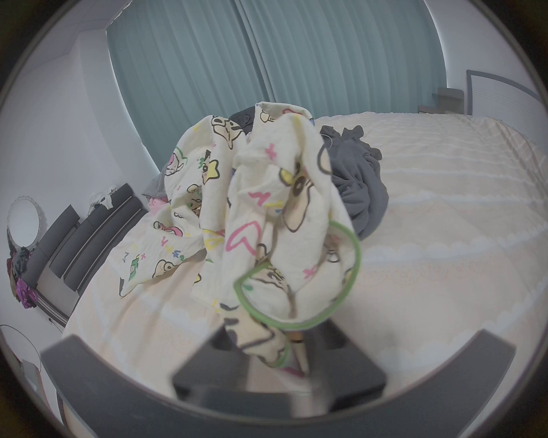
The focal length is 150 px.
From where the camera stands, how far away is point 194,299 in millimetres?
111

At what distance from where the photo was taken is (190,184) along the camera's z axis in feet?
0.467

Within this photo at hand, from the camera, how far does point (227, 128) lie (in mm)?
125

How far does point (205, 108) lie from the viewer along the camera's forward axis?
1.106 metres

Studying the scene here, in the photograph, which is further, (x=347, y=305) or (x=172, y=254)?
(x=172, y=254)

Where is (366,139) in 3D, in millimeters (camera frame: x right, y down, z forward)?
(228, -195, 298)

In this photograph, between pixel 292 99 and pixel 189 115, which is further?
pixel 189 115

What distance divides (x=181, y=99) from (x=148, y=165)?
912 millimetres

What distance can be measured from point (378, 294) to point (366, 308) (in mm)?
13

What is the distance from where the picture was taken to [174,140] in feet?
4.352

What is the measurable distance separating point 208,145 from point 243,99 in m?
1.309

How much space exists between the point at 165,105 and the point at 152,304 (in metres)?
1.853

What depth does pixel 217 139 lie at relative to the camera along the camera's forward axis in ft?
0.388

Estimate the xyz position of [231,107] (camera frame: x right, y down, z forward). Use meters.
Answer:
(-0.377, -0.997, 1.090)

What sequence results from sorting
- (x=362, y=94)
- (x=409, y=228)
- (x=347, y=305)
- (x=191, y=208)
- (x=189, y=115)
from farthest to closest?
(x=189, y=115), (x=362, y=94), (x=191, y=208), (x=409, y=228), (x=347, y=305)

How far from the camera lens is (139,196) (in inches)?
52.51

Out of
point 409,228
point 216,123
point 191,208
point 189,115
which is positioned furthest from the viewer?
point 189,115

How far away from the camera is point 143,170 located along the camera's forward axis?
4.508ft

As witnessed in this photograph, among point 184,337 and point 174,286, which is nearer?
point 184,337

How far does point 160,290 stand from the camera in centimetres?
12.7

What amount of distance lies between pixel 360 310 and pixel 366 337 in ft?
0.057

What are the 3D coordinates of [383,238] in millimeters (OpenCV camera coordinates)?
(92, 16, 105)

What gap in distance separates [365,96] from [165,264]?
5.053 feet
